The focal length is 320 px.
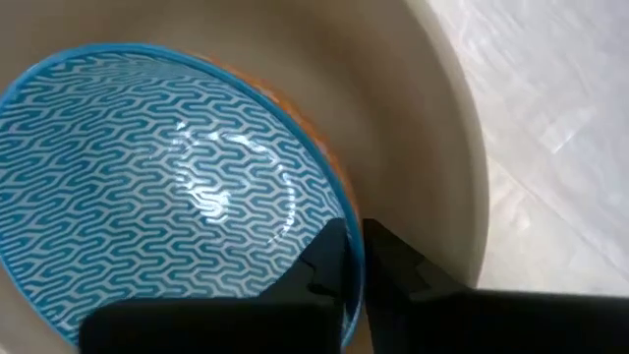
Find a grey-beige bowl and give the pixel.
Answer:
[431,117]

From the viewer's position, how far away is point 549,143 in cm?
17.8

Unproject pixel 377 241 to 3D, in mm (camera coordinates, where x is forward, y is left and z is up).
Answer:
(85, -17, -17)

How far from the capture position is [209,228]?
139 mm

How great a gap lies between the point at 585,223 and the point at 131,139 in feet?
0.78

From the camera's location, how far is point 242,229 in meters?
0.14

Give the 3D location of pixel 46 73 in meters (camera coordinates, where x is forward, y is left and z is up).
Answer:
(0.107, 0.091, 0.036)

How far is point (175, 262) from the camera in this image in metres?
0.14

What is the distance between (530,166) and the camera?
0.18 m

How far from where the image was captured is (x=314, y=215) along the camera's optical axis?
0.13 metres

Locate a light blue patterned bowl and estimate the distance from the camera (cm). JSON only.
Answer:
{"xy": [156, 187], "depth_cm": 13.5}

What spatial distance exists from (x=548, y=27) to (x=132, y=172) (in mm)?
227

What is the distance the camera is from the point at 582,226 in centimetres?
17.8

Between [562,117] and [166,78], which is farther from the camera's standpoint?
[562,117]

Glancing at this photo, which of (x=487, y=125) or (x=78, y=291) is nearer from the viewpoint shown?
(x=78, y=291)

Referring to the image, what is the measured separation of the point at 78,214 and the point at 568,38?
259 mm

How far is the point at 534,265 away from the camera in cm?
18.2

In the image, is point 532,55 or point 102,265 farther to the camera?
point 532,55
